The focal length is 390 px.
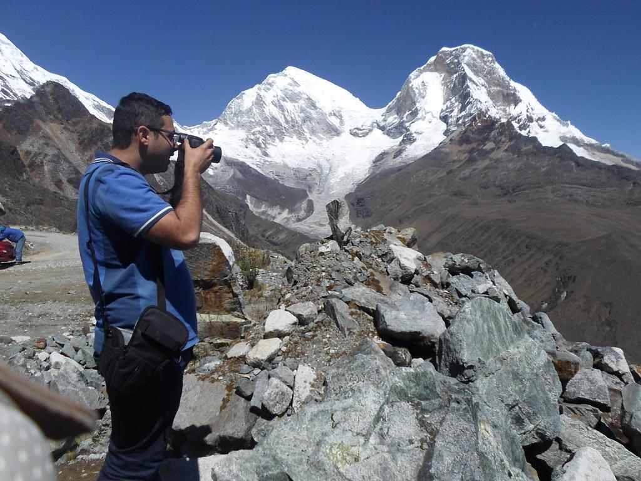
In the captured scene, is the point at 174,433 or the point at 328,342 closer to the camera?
the point at 174,433

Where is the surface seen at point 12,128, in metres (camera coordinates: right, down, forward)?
(-34.24, -12.48, 42.94)

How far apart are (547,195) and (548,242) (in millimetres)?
27174

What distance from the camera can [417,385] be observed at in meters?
2.94

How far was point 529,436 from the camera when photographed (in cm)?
318

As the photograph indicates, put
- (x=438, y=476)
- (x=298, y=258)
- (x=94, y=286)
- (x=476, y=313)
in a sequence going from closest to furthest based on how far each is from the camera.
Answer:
(x=94, y=286) → (x=438, y=476) → (x=476, y=313) → (x=298, y=258)

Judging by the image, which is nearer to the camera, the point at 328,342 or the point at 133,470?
the point at 133,470

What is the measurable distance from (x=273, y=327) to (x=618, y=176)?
96.2 metres

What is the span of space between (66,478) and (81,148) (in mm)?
52762

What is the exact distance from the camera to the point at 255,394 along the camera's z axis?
3.28 m

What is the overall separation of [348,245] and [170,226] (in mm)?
5491

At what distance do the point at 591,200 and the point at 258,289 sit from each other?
8322 cm

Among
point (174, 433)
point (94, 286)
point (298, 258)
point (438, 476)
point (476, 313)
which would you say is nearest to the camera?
point (94, 286)

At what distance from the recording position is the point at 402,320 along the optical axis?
13.9 ft

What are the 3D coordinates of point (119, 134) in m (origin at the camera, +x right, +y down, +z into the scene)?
(-0.96, -0.50, 1.84)

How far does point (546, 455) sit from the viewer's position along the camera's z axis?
3.19 meters

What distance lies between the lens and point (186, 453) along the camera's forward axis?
307 centimetres

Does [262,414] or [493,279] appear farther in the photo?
[493,279]

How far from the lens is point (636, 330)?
124 ft

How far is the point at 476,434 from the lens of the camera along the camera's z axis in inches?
96.0

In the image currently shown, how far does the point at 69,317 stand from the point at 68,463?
3211 millimetres

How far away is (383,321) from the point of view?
4.26 m

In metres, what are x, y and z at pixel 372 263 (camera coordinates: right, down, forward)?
(0.86, 0.38, 6.41)
